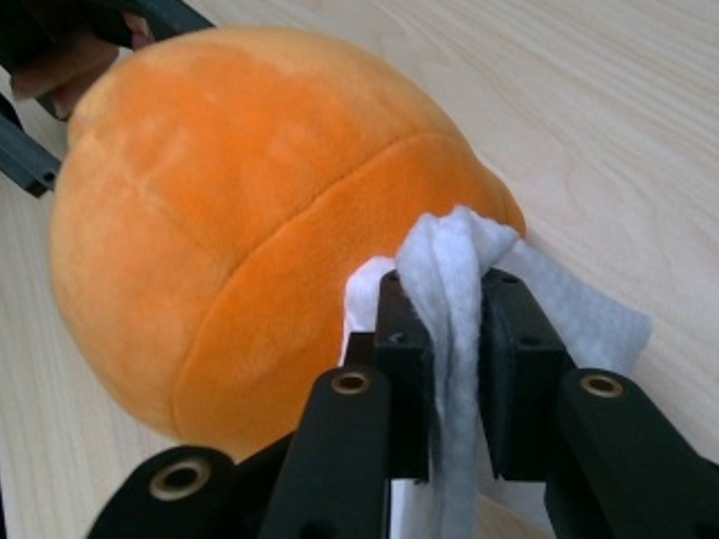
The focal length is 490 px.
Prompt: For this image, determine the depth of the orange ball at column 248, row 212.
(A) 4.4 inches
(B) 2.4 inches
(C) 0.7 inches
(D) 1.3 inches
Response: A

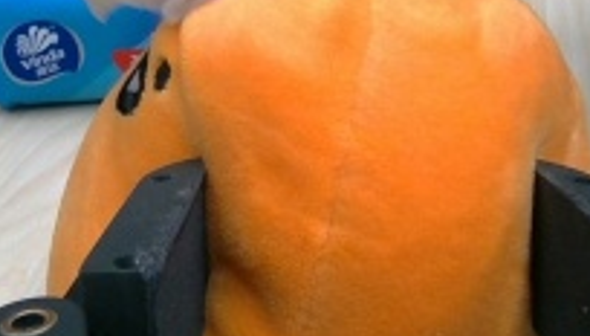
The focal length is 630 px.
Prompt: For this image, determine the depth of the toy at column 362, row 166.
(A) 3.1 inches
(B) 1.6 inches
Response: A

